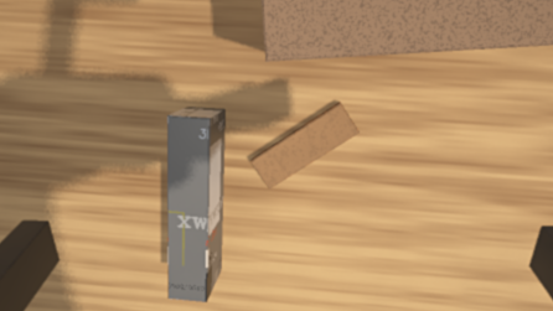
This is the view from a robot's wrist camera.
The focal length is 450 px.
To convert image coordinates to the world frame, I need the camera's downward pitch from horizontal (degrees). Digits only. 76
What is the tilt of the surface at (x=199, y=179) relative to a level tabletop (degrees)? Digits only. 0
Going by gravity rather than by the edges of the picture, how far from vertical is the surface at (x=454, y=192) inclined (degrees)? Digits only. 90
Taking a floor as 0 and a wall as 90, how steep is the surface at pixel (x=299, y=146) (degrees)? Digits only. 0
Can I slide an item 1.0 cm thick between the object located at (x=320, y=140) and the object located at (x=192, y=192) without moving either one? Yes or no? yes
